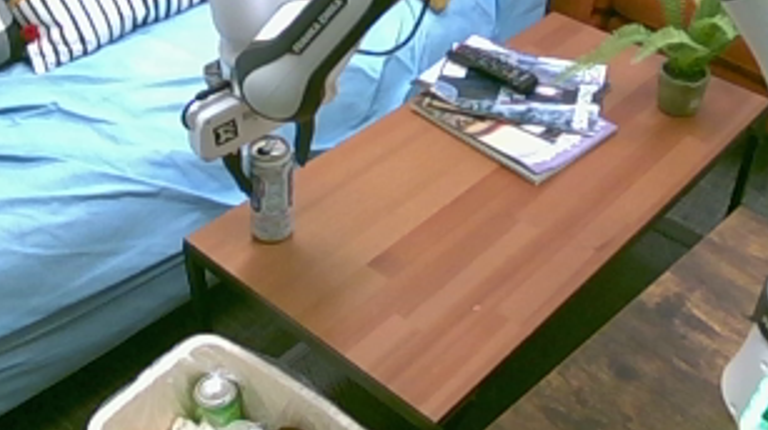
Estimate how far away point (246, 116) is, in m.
1.201
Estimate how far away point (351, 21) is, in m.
0.949
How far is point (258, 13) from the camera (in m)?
1.085
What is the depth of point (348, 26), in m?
0.953
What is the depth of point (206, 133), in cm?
117.3
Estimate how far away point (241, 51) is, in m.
1.122
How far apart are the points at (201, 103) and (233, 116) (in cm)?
4.5
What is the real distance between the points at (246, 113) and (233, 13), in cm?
15.8
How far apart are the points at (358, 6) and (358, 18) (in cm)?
1.3
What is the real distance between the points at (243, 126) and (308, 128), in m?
0.112
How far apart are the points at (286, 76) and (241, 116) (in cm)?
21.1
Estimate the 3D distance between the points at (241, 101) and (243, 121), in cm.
3.2
